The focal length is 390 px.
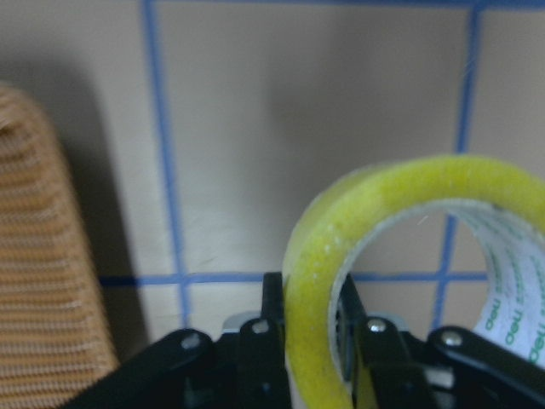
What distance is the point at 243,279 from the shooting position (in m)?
0.364

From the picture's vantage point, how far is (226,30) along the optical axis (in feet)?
1.005

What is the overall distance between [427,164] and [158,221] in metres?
0.264

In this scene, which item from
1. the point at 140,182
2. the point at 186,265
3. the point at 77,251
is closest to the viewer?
the point at 77,251

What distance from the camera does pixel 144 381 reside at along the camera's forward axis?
92 millimetres

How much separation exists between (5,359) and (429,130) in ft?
1.347

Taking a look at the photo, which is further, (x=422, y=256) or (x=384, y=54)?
(x=422, y=256)

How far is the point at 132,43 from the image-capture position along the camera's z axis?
0.305 meters

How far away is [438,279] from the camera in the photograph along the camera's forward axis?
0.378 m

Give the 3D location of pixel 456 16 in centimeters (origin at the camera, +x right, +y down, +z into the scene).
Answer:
(14.5, -15.0, 31.4)

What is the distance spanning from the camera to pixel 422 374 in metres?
0.089

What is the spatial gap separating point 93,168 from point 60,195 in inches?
1.70

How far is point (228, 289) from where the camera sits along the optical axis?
0.365m

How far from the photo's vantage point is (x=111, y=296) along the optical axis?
0.359 m

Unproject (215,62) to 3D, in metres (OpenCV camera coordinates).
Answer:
(-0.048, -0.112, 0.313)

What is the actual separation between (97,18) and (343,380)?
0.304 m

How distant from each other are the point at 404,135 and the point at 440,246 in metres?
0.113

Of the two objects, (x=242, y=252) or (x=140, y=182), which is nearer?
(x=140, y=182)

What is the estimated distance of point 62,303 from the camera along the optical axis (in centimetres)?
32.3

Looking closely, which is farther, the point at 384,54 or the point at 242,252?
the point at 242,252

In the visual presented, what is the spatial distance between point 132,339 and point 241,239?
143mm

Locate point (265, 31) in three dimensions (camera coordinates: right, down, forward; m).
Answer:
(-0.009, -0.136, 0.309)

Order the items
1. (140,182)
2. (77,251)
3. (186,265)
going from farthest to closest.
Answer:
(186,265) → (140,182) → (77,251)
